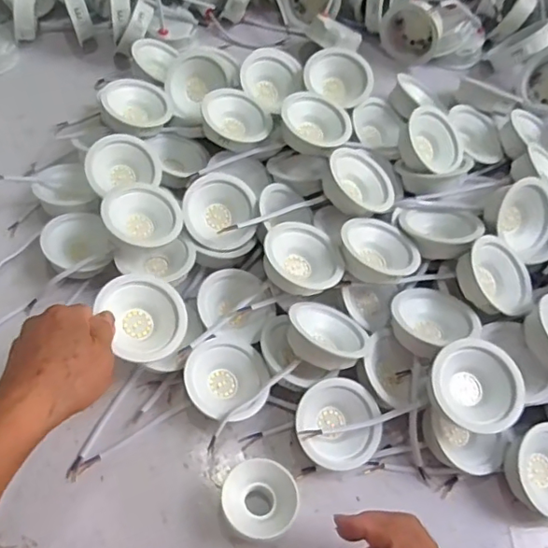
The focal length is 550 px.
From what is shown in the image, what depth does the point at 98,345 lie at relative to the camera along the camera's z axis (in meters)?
0.349

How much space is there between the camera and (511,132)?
61.4 cm

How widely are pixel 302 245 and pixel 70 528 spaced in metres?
0.307

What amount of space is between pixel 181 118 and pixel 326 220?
0.604 ft

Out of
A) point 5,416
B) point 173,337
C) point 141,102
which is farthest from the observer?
point 141,102

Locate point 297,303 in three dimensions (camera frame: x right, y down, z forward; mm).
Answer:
(18, 26, 467)

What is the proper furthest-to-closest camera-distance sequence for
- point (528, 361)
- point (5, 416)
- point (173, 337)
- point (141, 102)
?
point (141, 102), point (528, 361), point (173, 337), point (5, 416)

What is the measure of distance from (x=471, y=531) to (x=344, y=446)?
0.391ft

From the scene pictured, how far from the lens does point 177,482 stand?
1.414ft

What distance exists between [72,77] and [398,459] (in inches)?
21.62

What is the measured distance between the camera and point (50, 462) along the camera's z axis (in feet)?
1.408

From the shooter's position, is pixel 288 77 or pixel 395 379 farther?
pixel 288 77

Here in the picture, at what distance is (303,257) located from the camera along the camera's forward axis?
1.628 ft

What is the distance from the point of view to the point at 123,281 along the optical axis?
0.419m

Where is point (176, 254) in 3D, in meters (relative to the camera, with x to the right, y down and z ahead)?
(-0.091, -0.017, 0.501)

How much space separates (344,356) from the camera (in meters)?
0.440

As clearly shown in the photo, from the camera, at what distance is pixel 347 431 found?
45.2 centimetres

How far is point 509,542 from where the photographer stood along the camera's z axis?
0.440 m

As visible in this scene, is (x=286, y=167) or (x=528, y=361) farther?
(x=286, y=167)

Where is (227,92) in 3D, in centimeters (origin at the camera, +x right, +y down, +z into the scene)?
(-5.0, -18.2, 57.1)

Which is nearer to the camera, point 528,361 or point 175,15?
point 528,361

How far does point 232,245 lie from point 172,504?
0.767ft

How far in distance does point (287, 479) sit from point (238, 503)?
0.041 m
